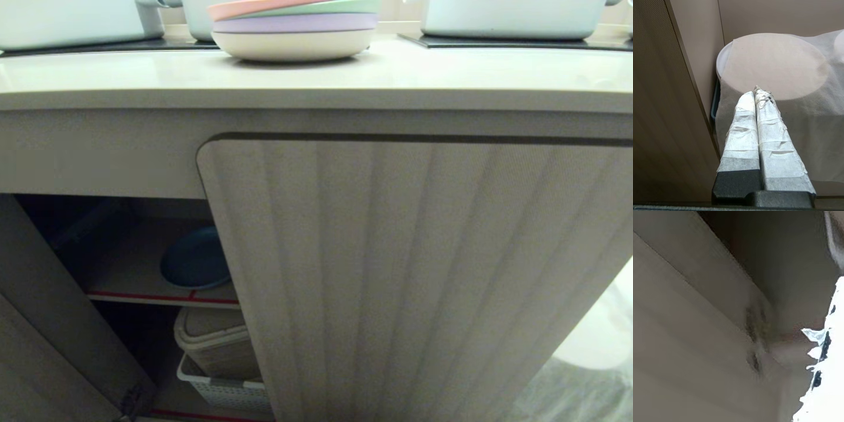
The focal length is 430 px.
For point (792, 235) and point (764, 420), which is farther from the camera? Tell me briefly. Probably point (792, 235).
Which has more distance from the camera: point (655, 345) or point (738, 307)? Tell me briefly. Point (738, 307) sits farther back.
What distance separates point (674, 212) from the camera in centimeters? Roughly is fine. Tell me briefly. Looks like 48 cm.
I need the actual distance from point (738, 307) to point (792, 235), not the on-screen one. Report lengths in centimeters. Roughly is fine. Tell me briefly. My estimate is 26 cm.
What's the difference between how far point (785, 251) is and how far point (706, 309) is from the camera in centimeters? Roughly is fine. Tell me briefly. Something like 28 cm.
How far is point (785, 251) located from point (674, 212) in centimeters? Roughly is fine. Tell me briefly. They're about 35 cm apart.
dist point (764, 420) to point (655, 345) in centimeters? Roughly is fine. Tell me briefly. Roughly 29 cm.
